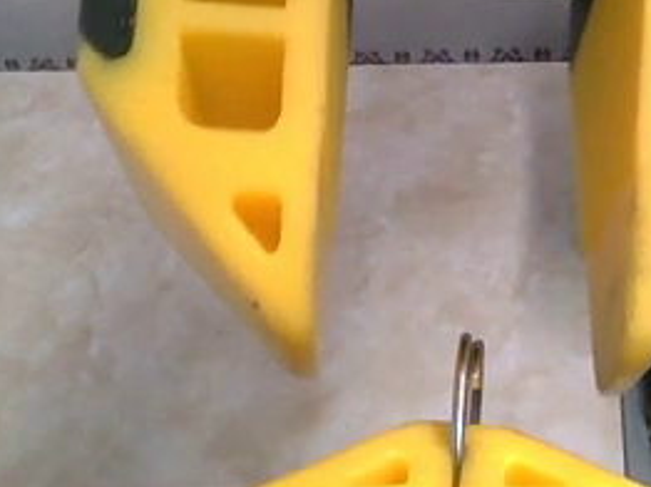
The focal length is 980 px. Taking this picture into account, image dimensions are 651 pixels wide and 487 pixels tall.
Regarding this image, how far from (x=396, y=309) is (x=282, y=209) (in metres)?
0.440

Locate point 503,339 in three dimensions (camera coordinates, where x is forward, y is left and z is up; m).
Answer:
(0.508, -0.093, -0.049)

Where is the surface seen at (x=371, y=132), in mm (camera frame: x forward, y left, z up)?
(673, -32, 77)

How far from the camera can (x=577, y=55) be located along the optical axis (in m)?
0.147

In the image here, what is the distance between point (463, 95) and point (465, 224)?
5.79 inches

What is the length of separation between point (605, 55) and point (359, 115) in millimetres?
575

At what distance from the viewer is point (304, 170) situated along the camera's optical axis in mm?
100

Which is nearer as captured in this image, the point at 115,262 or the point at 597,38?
the point at 597,38

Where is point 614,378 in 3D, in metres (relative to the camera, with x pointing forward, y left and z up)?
(0.105, -0.031, -0.015)

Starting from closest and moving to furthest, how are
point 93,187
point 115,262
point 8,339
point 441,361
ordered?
point 441,361 < point 8,339 < point 115,262 < point 93,187

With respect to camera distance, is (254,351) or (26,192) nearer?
(254,351)

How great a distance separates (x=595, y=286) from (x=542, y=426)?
14.23 inches

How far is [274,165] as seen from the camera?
0.101 meters

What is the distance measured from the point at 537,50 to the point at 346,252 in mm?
303

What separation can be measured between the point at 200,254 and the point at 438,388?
398mm

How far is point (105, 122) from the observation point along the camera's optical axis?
10.5cm

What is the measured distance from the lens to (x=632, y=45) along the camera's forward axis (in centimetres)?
10.6

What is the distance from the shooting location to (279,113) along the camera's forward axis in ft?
0.366

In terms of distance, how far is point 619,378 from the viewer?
10.5cm

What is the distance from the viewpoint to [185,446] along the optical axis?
49.1cm

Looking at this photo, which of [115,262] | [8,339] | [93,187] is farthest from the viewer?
[93,187]

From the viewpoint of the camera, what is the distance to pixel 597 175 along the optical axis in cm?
12.2

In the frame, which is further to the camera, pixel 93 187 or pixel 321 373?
pixel 93 187
